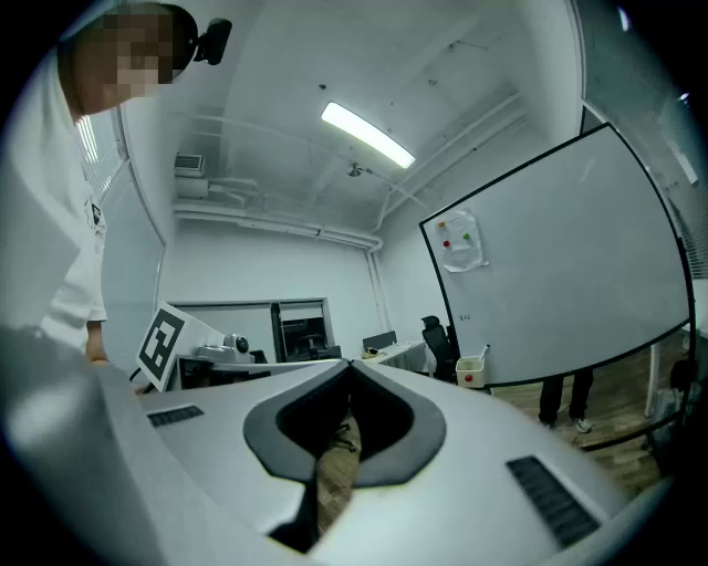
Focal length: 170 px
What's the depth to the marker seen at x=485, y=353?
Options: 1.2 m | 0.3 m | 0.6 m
0.6 m
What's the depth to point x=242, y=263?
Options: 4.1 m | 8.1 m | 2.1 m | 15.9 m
2.1 m
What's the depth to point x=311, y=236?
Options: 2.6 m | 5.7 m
2.6 m
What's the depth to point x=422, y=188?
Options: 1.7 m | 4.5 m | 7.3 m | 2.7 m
2.7 m
